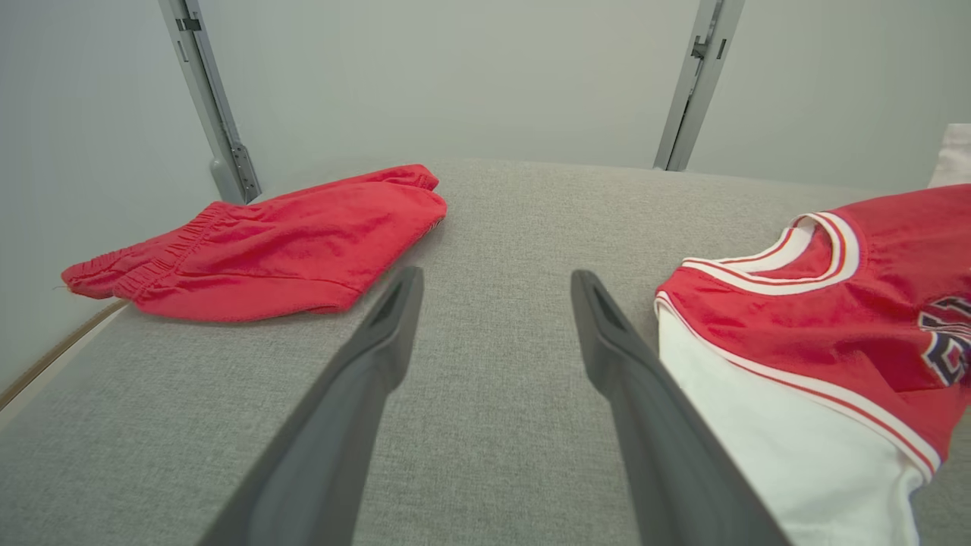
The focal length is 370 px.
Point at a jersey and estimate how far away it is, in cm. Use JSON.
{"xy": [834, 313], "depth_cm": 22.5}
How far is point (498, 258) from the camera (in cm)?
29.3
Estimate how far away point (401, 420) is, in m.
0.192
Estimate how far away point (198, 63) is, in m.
0.745
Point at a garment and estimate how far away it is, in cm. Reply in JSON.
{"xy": [288, 255], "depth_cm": 25.9}
